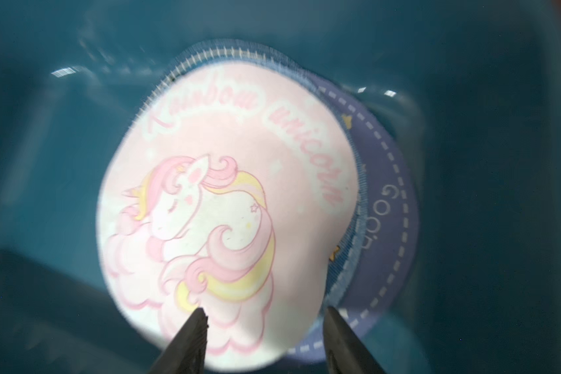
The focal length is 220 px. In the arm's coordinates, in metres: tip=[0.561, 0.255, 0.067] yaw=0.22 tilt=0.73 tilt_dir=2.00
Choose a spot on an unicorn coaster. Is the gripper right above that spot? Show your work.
Unicorn coaster: pixel (221, 206)
Going straight down, the gripper lands at: (277, 307)
Gap right in the image ≈ -0.034 m
Gap up in the image ≈ 0.053 m
Image right, in the arm's axes = (cos(yaw), sin(yaw)) = (cos(0.22), sin(0.22)) = (0.976, 0.218)
Image up, in the arm's axes = (-sin(yaw), cos(yaw)) = (-0.218, 0.976)
Move = gap right * image right + gap up * image up = -0.034 * (0.976, 0.218) + 0.053 * (-0.218, 0.976) = (-0.045, 0.044) m
Target = tip + move = (0.561, 0.255) + (-0.045, 0.044) = (0.516, 0.299) m
Length of the move = sqrt((-0.045)^2 + 0.044^2) = 0.063 m
Lined up (within 0.02 m)? 0.063 >= 0.02, so no
